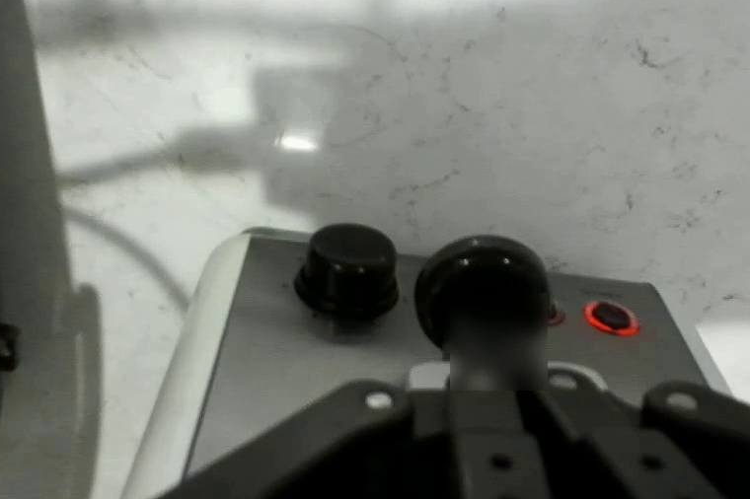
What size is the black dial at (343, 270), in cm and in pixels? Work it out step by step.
Real span: about 2.8 cm
Endpoints: (305, 255), (398, 292)
Span in the image = sqrt((398 - 305)^2 + (292 - 255)^2) = 100 px
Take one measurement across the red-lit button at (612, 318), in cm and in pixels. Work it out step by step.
Real span: about 1.6 cm
Endpoints: (583, 309), (639, 327)
Span in the image = sqrt((639 - 583)^2 + (327 - 309)^2) = 59 px
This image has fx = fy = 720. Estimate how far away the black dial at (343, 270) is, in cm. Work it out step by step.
Distance from the camera = focal length * real span / span in the image = 720 * 2.8 / 100 = 20.2 cm
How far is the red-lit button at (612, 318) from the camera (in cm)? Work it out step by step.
Distance from the camera = focal length * real span / span in the image = 720 * 1.6 / 59 = 19.5 cm
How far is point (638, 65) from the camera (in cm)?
21.7
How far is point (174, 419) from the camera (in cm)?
16.1
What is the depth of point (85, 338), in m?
0.278
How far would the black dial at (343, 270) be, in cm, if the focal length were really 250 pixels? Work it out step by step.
Distance from the camera = focal length * real span / span in the image = 250 * 2.8 / 100 = 7.0 cm
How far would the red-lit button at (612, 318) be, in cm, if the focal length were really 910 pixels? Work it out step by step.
Distance from the camera = focal length * real span / span in the image = 910 * 1.6 / 59 = 24.7 cm
